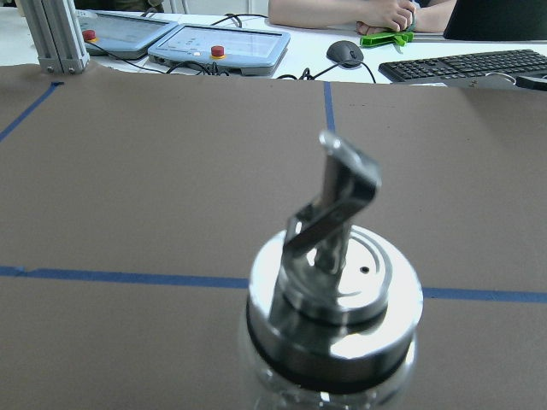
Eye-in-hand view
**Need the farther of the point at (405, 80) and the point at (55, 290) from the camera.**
Comparing the point at (405, 80) with the point at (55, 290), the object at greater depth is the point at (405, 80).

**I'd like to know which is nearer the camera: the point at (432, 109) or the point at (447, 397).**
The point at (432, 109) and the point at (447, 397) differ in depth, and the closer of them is the point at (447, 397).

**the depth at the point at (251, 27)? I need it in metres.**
From the lens, the point at (251, 27) is about 1.093 meters away.

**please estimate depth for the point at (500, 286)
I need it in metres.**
From the lens, the point at (500, 286) is about 0.325 meters away.

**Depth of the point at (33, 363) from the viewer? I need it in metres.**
The point at (33, 363) sits 0.262 meters from the camera.

